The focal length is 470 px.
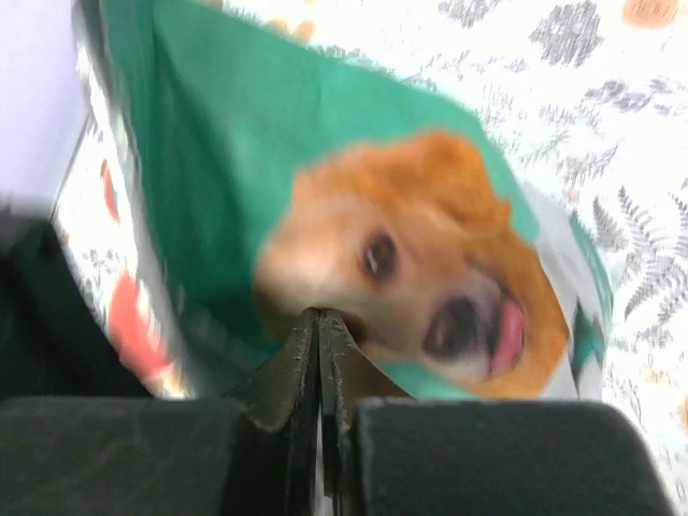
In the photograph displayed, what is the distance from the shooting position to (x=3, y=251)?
8.8 cm

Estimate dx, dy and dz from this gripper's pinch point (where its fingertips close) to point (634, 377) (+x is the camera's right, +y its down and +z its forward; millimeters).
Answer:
(219, 67, 196)

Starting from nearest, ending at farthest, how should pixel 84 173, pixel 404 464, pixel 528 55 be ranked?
1. pixel 404 464
2. pixel 528 55
3. pixel 84 173

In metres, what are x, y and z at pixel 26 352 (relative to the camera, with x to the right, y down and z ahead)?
(-0.062, 0.018, 0.087)

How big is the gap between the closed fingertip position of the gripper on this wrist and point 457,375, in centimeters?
4.8

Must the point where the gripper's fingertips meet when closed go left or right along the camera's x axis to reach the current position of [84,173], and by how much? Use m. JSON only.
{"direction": "left", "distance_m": 0.343}

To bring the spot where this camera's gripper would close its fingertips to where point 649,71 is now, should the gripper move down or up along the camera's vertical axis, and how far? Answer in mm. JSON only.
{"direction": "up", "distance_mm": 167}

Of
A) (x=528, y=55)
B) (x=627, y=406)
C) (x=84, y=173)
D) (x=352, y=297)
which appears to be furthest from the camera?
(x=84, y=173)

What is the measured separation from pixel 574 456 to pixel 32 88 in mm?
787

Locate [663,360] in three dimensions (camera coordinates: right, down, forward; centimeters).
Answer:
(22.9, 7.4, 34.0)

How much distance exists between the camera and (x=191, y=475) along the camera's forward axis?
3.0 centimetres

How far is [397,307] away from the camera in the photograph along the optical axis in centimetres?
14.5

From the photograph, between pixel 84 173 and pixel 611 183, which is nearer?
pixel 611 183

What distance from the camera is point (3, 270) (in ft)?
0.287

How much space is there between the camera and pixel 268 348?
0.494 ft

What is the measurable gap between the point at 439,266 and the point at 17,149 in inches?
27.92

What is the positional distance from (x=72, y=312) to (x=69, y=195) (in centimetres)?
60.6

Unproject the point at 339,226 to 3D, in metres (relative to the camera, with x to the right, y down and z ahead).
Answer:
(-0.002, -0.010, 0.141)

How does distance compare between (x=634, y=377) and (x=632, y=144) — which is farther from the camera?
(x=632, y=144)

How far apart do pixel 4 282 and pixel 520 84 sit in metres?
0.423

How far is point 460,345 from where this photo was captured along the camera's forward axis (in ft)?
0.500

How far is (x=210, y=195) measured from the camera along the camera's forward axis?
5.79 inches

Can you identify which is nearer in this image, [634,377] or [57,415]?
[57,415]

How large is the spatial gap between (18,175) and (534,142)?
0.679 meters

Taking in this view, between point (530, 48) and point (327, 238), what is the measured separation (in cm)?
36.7

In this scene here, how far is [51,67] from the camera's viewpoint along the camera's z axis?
2.094 feet

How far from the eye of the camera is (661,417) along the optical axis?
0.335m
